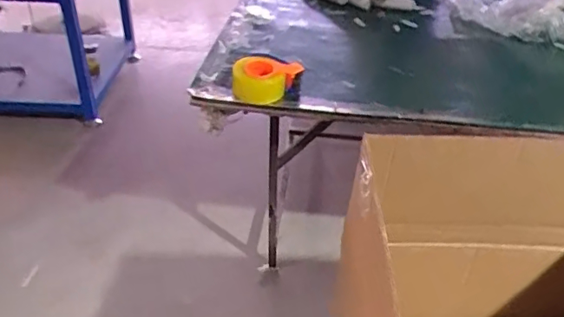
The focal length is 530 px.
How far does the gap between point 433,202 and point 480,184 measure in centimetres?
9.9

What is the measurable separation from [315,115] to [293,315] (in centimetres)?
66.5

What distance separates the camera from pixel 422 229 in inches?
44.88

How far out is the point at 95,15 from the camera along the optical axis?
2597 mm

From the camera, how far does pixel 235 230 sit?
6.157ft

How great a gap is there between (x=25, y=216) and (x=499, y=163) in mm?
1571

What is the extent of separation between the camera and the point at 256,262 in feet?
5.80

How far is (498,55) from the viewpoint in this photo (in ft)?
5.41

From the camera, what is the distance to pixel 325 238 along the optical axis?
6.070ft

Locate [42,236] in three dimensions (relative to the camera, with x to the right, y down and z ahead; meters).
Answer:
(-0.825, 0.270, 1.820)

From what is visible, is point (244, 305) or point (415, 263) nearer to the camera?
point (415, 263)

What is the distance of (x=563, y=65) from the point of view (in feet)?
5.41

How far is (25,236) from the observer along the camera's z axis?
1811mm

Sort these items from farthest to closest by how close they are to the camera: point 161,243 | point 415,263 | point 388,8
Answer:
point 161,243 > point 388,8 > point 415,263

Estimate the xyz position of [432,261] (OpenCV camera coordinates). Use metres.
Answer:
(0.337, 0.230, 1.184)

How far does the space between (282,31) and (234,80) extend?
339 millimetres

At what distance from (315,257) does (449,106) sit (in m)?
0.72

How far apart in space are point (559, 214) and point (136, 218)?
130.9cm

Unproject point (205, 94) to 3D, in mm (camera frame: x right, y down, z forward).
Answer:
(-197, -164, 1358)

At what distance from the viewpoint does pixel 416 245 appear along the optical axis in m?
1.16

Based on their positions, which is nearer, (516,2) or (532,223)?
(532,223)

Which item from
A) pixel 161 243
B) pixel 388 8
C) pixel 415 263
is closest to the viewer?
pixel 415 263

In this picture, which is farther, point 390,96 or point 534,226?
point 390,96
